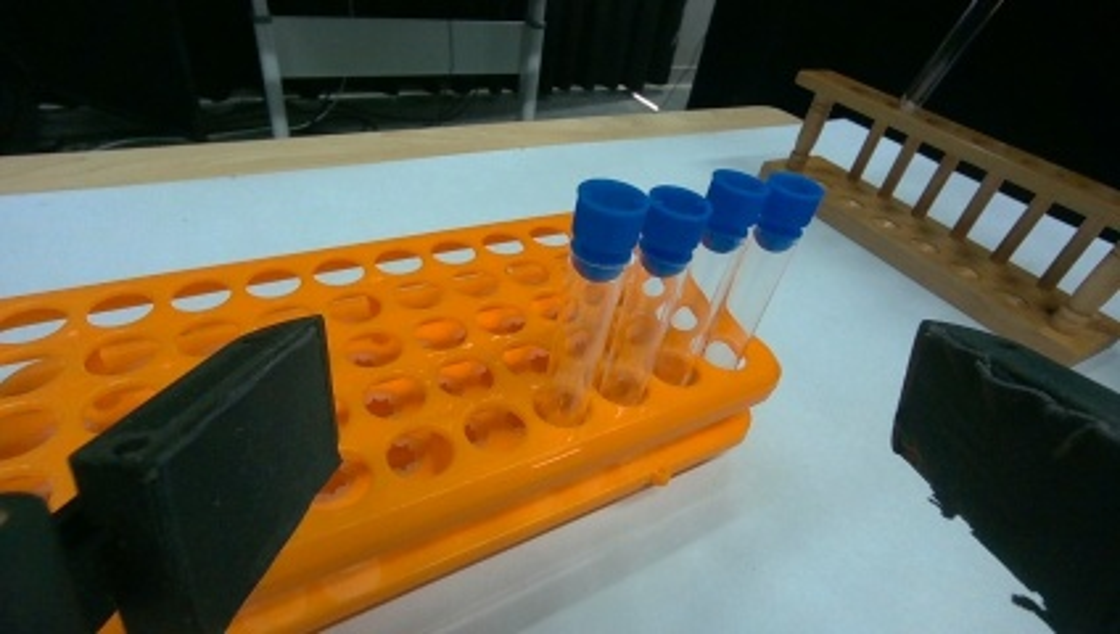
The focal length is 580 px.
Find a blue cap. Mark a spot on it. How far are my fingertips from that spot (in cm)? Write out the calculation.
Where the fingertips would meet: pixel (609, 356), depth ≈ 11.4 cm
Blue cap: pixel (611, 204), depth ≈ 13.0 cm
Forward = object depth − fingertip depth = 13.0 − 11.4 = 1.6 cm
Right of the fingertips ≈ 0.2 cm
Down from the fingertips ≈ -3.3 cm
Total distance = √(forward² + right² + down²) = √(1.6² + 0.2² + (-3.3)²) = 3.7 cm
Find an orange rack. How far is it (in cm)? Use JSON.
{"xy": [463, 476], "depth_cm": 15.2}
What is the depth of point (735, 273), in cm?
18.4
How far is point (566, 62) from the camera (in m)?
2.361
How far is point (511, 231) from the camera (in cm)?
25.3
